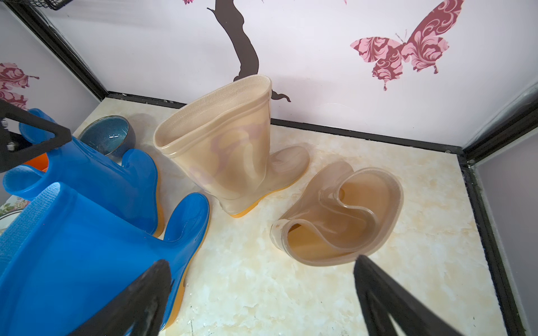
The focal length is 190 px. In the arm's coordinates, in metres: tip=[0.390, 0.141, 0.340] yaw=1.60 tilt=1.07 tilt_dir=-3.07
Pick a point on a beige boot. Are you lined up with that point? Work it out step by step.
Beige boot: pixel (213, 137)
Going straight down, the gripper lands at: (274, 292)
Gap right in the image ~ -0.070 m
Gap up in the image ~ 0.150 m
Image right, in the arm's axes = (cos(yaw), sin(yaw)) = (cos(1.60), sin(1.60)) = (-0.029, 1.000)
Image up, in the arm's axes = (-sin(yaw), cos(yaw)) = (-1.000, -0.029)
Move = gap right * image right + gap up * image up = -0.070 * (-0.029, 1.000) + 0.150 * (-1.000, -0.029) = (-0.148, -0.074) m
Goal = tip + move = (0.390, 0.141) + (-0.148, -0.074) = (0.242, 0.067) m
Distance to move = sqrt((-0.148)**2 + (-0.074)**2) = 0.165 m
Lined up (within 0.02 m)? 0.165 >= 0.02, so no
